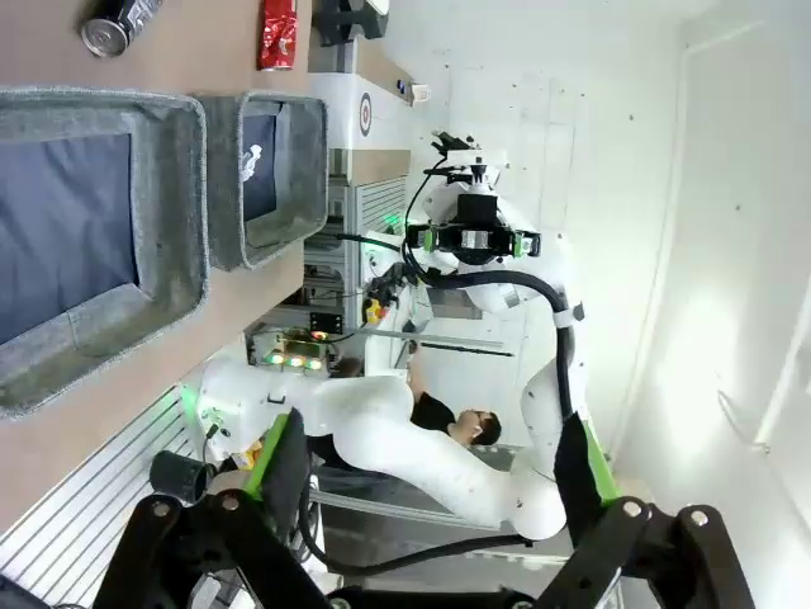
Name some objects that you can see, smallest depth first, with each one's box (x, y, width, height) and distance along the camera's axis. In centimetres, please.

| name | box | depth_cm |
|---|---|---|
| black soda can | [81, 0, 82, 58] | 28.6 |
| dark blue cloth | [0, 134, 138, 210] | 33.1 |
| gray fabric storage bin | [0, 88, 209, 332] | 45.5 |
| red snack bag | [259, 0, 39, 71] | 59.7 |
| black cylindrical cup | [150, 450, 65, 54] | 69.0 |
| dark blue cloth | [243, 115, 33, 107] | 69.1 |
| gray fabric storage bin | [198, 91, 130, 179] | 75.3 |

